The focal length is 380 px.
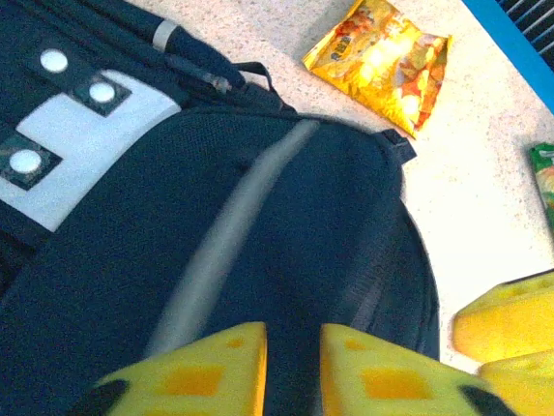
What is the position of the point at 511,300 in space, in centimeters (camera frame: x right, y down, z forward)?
(9.5, 3.7, 14.9)

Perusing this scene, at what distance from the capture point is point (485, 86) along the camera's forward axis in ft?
1.511

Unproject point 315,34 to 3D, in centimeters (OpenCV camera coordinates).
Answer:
(4.2, -18.9, 40.6)

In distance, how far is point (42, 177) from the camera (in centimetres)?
21.4

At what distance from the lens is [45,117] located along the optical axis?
0.746 ft

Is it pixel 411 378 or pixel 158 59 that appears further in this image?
pixel 158 59

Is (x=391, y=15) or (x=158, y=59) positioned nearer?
(x=158, y=59)

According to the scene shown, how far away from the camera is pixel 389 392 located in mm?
71

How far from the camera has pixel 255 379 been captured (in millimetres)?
69

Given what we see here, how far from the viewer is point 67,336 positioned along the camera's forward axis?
17.0 centimetres

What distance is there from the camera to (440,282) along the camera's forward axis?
364 millimetres

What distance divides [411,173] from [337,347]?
0.346 m

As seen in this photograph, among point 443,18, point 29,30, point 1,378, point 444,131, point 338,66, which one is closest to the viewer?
point 1,378

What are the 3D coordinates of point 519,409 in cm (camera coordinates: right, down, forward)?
(6.4, 5.3, 9.6)

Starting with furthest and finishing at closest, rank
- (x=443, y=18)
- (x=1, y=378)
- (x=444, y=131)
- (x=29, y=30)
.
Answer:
(x=443, y=18) > (x=444, y=131) > (x=29, y=30) > (x=1, y=378)

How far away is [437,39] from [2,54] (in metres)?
0.397

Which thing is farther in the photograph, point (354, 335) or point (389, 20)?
point (389, 20)

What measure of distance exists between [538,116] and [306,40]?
12.62 inches

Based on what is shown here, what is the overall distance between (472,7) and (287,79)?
32.2 cm

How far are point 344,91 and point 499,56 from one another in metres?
0.257

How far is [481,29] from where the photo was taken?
490mm

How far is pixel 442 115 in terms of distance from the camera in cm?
42.5

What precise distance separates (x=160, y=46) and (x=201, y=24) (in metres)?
0.108
